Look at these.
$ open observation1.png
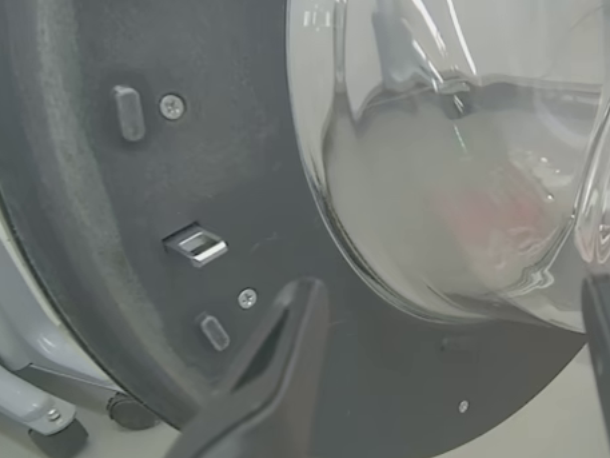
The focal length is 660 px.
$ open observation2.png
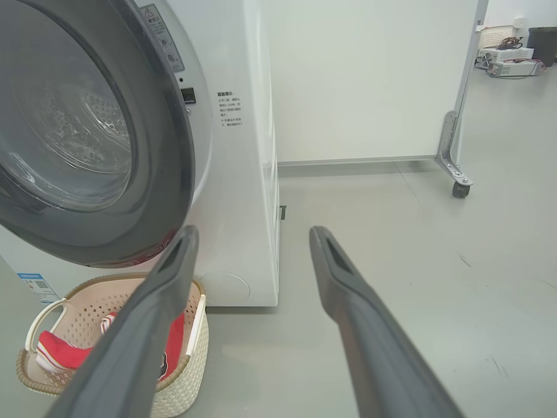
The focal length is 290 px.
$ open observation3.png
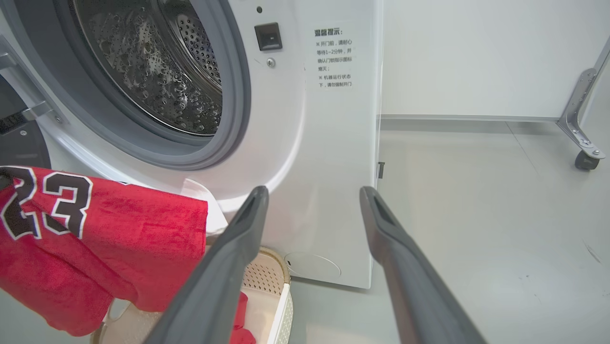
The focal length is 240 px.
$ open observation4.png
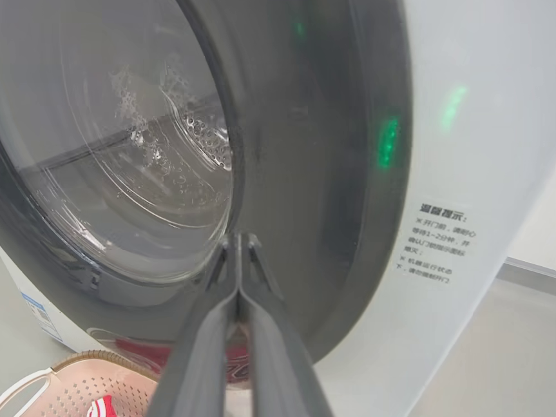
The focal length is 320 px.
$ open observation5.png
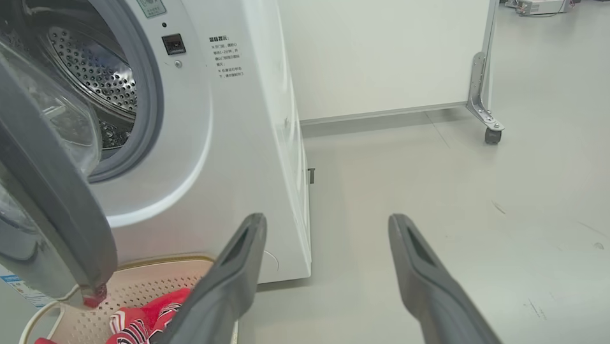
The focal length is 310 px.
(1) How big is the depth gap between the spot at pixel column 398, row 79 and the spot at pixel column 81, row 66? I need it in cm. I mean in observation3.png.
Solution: 39.2
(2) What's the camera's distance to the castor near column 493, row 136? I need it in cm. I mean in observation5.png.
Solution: 88.2
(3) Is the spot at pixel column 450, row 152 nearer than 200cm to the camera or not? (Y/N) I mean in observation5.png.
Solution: Y
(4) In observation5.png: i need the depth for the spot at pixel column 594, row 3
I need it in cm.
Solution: 208.1
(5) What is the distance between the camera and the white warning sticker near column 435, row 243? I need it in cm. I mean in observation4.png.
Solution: 15.3
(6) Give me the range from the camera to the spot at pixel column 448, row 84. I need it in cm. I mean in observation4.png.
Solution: 12.4
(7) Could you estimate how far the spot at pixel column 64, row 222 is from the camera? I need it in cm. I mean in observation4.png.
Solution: 30.1
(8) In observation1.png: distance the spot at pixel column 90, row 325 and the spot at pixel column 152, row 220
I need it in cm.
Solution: 4.1
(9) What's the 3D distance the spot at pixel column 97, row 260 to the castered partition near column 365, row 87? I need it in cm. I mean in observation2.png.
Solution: 83.9
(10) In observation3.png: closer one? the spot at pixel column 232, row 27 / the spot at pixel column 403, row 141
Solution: spot at pixel column 232, row 27
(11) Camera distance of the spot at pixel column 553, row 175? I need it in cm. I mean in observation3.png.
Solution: 58.9
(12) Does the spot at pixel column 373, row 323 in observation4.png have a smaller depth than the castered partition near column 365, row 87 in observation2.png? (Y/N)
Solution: Y
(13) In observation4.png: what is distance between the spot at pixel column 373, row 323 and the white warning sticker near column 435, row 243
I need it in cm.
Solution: 6.1
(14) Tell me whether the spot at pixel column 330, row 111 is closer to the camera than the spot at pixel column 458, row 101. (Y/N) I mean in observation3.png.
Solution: Y
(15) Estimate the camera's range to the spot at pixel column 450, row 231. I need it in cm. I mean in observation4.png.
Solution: 14.8
